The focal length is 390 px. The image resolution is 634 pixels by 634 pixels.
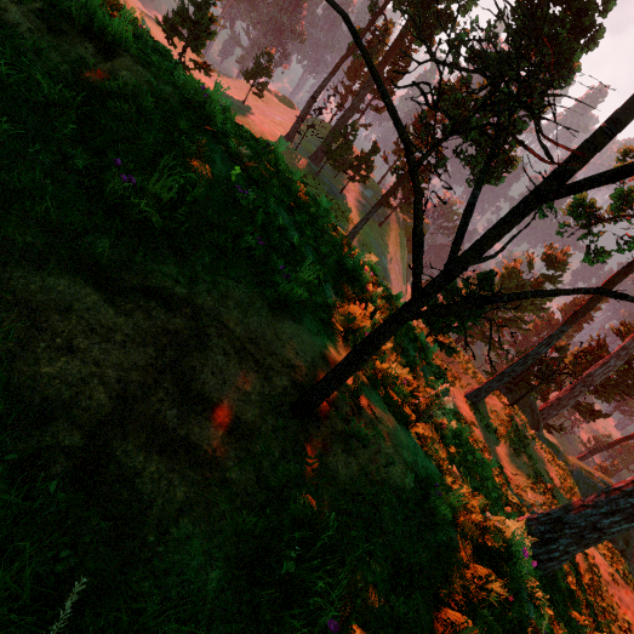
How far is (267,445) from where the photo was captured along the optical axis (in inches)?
114

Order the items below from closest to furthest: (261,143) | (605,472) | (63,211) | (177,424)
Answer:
(177,424), (63,211), (261,143), (605,472)

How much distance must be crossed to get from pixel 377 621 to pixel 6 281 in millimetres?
3337

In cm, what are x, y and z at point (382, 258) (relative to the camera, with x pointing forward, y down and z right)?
(4206, -633, 711)

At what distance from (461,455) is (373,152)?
36.3 meters

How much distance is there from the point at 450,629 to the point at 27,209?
4.61m

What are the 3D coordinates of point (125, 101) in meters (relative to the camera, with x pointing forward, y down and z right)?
(3.71, -2.07, -1.84)

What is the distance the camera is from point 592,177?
1792 mm

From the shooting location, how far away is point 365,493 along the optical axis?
11.0 feet

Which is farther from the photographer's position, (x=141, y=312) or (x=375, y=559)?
(x=375, y=559)

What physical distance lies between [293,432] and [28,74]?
11.8 ft

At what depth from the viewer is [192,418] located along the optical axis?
261 cm

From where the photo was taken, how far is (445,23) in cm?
3167

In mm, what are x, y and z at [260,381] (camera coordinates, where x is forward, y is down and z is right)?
(3218, 531, -472)

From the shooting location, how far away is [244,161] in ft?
16.2

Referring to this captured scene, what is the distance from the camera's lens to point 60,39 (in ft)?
11.6

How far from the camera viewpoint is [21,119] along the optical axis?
9.62 feet

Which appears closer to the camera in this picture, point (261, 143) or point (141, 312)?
point (141, 312)

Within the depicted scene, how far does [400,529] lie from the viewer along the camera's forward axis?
3456 millimetres

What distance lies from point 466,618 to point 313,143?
53.6 m

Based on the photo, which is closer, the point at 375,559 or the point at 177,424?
the point at 177,424

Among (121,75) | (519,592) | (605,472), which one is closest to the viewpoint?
(121,75)

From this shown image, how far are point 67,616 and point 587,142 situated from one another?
9.27ft
